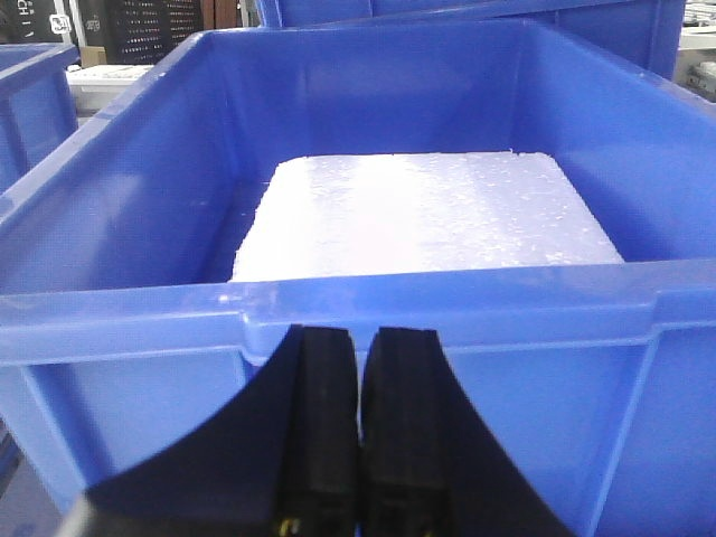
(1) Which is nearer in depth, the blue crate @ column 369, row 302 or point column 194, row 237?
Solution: The blue crate @ column 369, row 302.
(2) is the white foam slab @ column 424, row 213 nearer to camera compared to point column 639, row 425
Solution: No.
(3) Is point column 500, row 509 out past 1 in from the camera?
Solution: Yes.
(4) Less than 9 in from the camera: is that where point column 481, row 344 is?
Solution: Yes.
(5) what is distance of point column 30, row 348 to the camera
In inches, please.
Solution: The camera is 6.3 in from point column 30, row 348.
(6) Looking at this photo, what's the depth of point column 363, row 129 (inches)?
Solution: It's 23.8 in away.
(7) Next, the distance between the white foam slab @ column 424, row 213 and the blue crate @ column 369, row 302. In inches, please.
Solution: Roughly 10.1 in.
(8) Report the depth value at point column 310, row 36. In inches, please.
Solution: Looks like 22.1 in.
